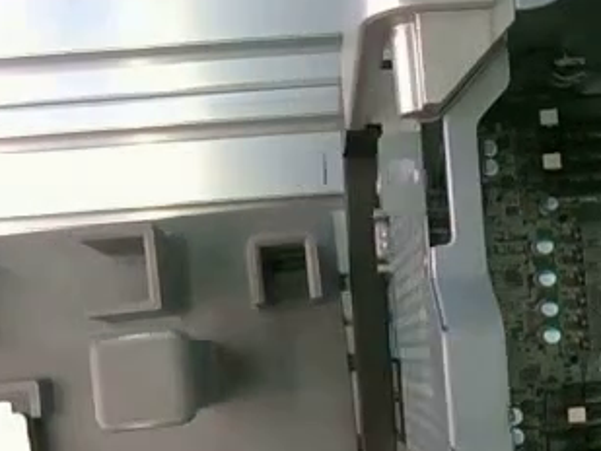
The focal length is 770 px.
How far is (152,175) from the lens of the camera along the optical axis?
0.387m

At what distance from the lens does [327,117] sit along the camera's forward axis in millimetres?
390

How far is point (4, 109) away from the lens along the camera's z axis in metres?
0.394

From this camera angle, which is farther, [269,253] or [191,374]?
[269,253]

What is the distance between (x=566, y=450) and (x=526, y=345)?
5.2cm

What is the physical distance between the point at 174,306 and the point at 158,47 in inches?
5.14

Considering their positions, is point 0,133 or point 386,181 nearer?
point 386,181

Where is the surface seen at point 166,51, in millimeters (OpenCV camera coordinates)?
(-66, -85, 397)

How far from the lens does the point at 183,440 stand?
35.9cm

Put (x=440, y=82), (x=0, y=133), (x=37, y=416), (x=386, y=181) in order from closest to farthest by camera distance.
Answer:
1. (x=440, y=82)
2. (x=386, y=181)
3. (x=37, y=416)
4. (x=0, y=133)

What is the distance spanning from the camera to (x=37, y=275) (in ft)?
1.222

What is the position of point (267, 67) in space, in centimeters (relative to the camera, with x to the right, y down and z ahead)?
(-1.6, -7.7, 39.5)

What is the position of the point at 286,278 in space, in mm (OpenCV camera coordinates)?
(-6, 26, 362)

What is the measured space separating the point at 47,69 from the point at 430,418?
0.270 m

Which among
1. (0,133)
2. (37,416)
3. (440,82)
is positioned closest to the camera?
(440,82)

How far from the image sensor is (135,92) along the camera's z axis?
1.292 ft

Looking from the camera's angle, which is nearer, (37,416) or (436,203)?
(436,203)

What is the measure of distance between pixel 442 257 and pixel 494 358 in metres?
0.035

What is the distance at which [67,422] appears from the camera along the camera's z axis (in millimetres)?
361

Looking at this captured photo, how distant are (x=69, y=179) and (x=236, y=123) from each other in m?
0.086

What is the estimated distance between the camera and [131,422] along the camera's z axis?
0.227m

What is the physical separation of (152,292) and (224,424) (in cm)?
7.6

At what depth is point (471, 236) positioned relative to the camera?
224 millimetres
